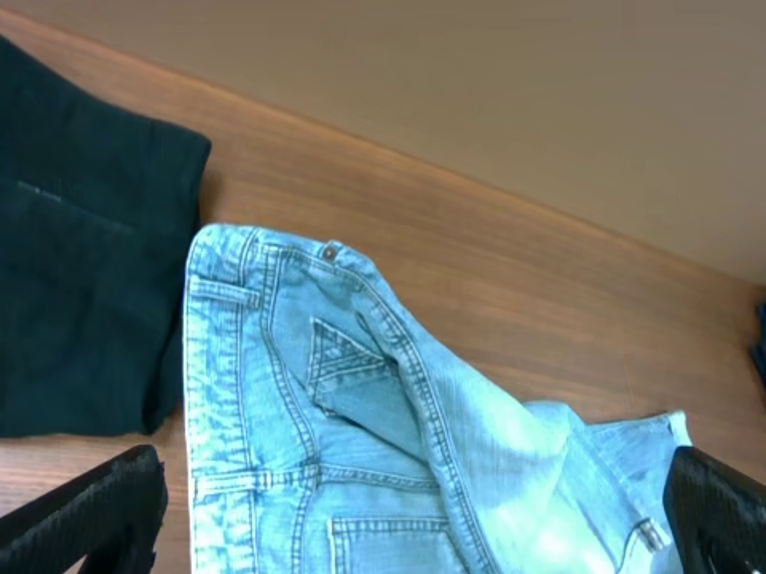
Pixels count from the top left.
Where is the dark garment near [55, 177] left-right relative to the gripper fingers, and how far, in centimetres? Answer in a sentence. For the fingers to line up with the dark garment near [55, 177], the hand should shift 25.6 centimetres left.
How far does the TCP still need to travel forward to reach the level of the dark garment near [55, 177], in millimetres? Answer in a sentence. The forward offset of the dark garment near [55, 177] from the gripper's fingertips along the tool axis is 287 millimetres.
